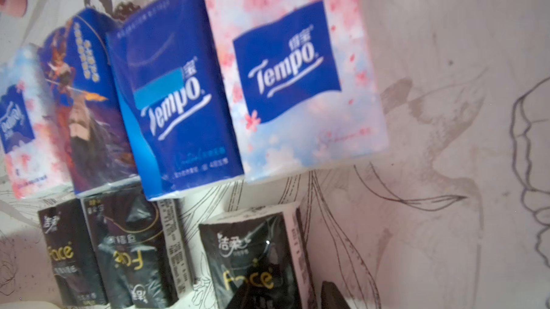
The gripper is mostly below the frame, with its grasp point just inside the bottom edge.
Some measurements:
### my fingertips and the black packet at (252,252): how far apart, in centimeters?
2.8 cm

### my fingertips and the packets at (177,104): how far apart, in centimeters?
9.0 cm

